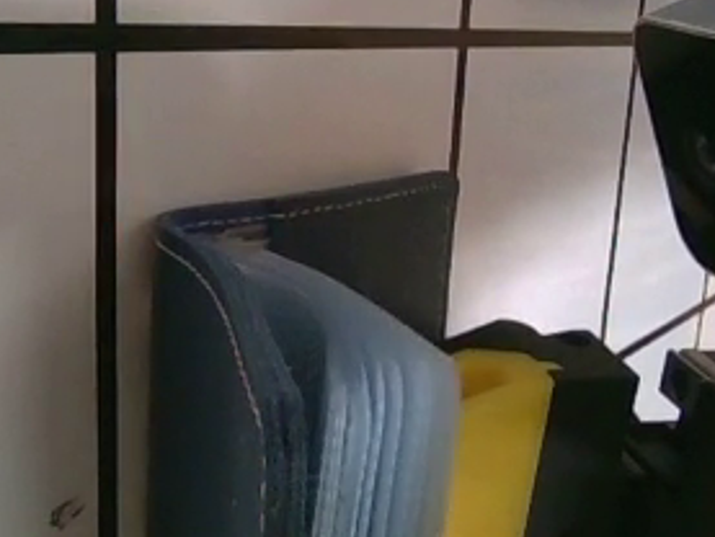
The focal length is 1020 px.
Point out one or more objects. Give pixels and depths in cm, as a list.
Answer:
- greyish inner pockets [375, 447]: 10.6 cm

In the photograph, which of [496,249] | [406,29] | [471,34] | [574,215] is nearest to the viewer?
[406,29]

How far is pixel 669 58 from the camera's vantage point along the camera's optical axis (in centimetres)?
14.8

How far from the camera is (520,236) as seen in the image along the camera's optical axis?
0.261m

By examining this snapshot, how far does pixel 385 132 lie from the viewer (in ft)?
0.663

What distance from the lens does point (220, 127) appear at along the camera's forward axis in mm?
163

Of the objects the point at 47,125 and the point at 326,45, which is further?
the point at 326,45

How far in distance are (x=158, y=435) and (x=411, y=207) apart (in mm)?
77

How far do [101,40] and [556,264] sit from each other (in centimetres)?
17.1

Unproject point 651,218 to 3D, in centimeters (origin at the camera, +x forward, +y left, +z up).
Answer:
(33.7, -9.4, 1.6)

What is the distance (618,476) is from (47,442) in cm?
10.0

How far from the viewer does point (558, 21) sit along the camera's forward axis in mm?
256

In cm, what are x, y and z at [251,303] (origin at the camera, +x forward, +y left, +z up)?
(12.5, 1.3, -0.4)

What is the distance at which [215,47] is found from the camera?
15.8cm

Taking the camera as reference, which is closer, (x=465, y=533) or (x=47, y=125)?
(x=47, y=125)

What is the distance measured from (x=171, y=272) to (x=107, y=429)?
0.087 feet

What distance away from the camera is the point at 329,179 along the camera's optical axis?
19.0 centimetres

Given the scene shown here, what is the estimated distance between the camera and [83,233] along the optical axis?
0.143m
